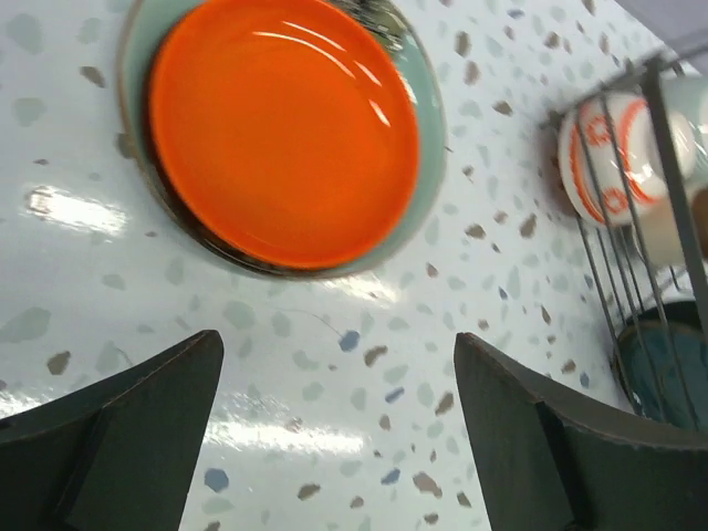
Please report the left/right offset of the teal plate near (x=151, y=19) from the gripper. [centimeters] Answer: Roughly 9.7 centimeters left.
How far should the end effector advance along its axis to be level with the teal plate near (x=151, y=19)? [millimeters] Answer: Roughly 158 millimeters ahead of the tips.
